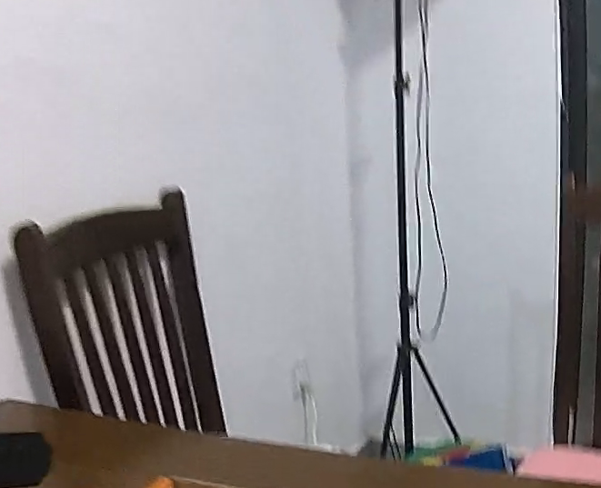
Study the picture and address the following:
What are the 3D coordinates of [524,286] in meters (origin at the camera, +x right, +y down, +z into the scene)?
(0.621, 0.112, 1.816)

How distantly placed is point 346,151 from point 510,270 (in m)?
0.59

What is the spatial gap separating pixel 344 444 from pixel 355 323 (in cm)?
36.7

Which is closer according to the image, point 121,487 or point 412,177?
point 121,487

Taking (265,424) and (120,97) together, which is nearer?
(120,97)

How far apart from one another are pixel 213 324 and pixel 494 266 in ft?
2.79

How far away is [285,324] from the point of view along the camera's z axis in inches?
65.88

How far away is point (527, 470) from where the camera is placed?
1023mm

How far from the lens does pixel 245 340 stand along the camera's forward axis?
1509 mm

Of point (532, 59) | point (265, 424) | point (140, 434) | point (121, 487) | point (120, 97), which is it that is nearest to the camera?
point (121, 487)

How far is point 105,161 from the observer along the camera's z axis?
1.12m

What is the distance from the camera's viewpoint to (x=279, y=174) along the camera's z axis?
165.5cm

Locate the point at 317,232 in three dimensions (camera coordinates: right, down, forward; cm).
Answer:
(4.6, -3.2, 183.3)

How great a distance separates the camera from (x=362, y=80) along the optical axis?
194.4 cm

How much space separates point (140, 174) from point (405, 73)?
2.898 ft

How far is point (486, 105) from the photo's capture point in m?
1.80

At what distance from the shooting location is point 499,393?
6.171 ft

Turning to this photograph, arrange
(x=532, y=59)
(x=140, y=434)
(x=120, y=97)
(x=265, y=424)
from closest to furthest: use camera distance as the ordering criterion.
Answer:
(x=140, y=434)
(x=120, y=97)
(x=265, y=424)
(x=532, y=59)

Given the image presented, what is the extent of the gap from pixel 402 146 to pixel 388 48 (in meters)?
0.36

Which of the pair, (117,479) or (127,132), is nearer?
(117,479)

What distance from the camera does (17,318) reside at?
945mm

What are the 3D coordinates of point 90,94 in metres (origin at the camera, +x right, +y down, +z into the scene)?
(-0.356, -0.256, 1.084)

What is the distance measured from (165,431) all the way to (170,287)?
502 millimetres
